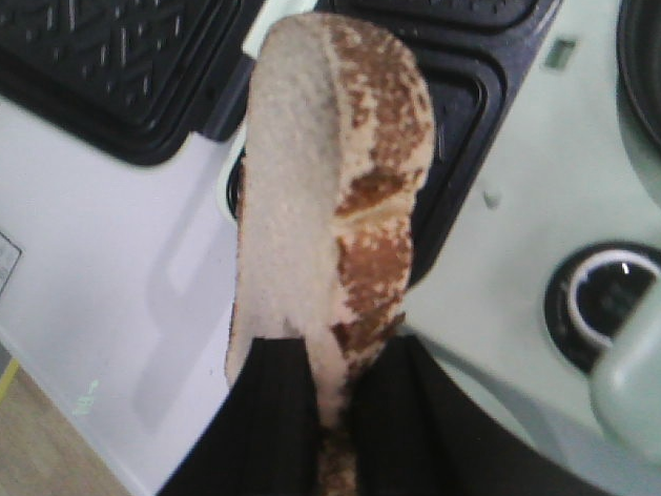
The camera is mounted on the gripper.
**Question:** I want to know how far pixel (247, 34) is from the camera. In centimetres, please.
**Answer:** Somewhere near 30.4 cm.

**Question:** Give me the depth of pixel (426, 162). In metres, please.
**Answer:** Pixel (426, 162) sits about 0.090 m away.

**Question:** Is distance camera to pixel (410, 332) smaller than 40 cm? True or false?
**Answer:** true

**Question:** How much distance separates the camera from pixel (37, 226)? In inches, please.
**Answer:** I'd estimate 19.2 in.

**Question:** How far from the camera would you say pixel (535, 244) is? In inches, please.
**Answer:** Approximately 8.4 in.

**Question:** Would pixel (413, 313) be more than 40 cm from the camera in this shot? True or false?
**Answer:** false

